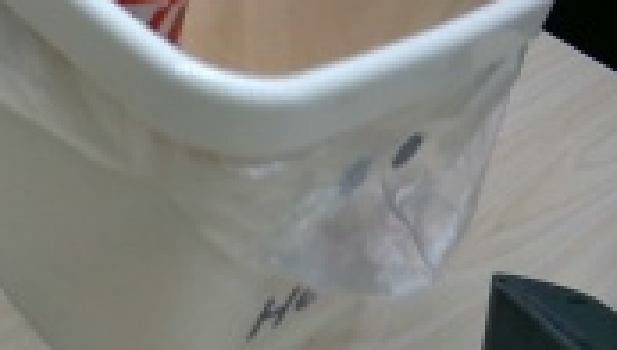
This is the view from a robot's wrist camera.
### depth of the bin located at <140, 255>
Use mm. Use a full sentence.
Relative to the camera, the bin located at <140, 255> sits at a depth of 214 mm.

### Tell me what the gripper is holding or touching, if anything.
The gripper doesn't appear to be holding or touching anything.

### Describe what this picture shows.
A blurry close-up shows a white bin with a clear plastic liner folded over its rim, standing on a light wood-grain surface, with a dark object at the lower right.

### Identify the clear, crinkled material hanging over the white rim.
It is a clear plastic bag or liner.

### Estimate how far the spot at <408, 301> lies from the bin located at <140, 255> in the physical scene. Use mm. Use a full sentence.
The vector from the bin located at <140, 255> to the spot at <408, 301> has a length of 165 mm.

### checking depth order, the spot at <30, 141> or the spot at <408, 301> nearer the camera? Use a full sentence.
Of the spot at <30, 141> and the spot at <408, 301>, the camera is closer to the spot at <30, 141>.

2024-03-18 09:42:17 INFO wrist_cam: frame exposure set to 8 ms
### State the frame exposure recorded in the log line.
The frame exposure was set to 8 ms.

